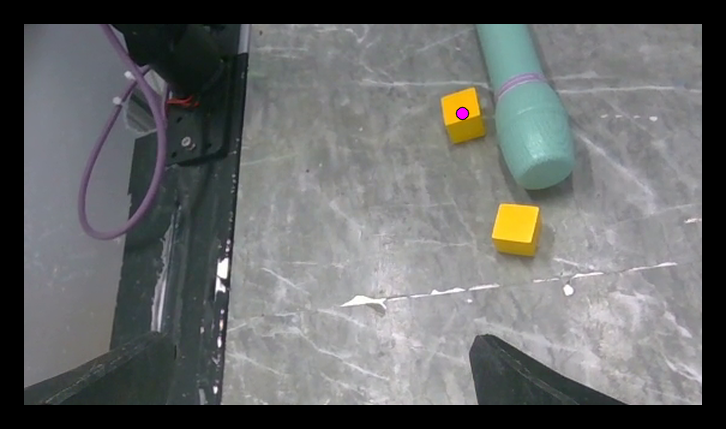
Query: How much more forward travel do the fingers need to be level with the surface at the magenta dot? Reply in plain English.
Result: 25 cm more.
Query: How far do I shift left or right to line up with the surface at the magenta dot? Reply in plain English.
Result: Best guess: 9 cm right.
